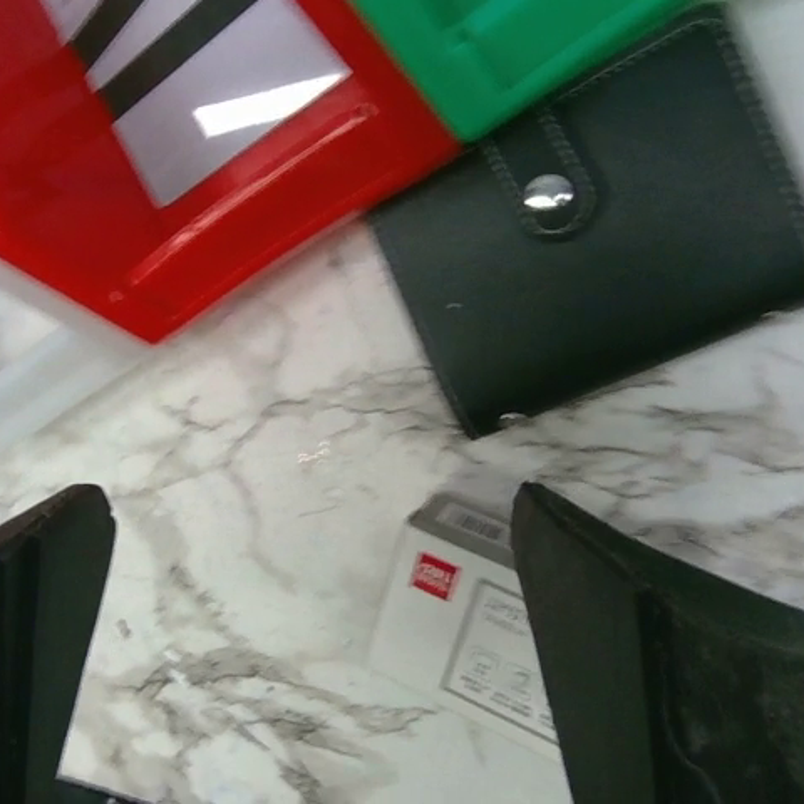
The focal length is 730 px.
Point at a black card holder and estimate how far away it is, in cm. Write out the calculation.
Position in the image: (608, 238)
Opposite edges: (541, 104), (654, 365)
Size in the image = √((654 - 541)² + (365 - 104)²) = 284 px
Actual size ≈ 7.5 cm
Depth = focal length · actual size / size in the image = 730 · 7.5 / 284 = 19.3 cm
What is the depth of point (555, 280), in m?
0.196
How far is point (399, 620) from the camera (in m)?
0.225
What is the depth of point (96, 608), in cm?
14.1
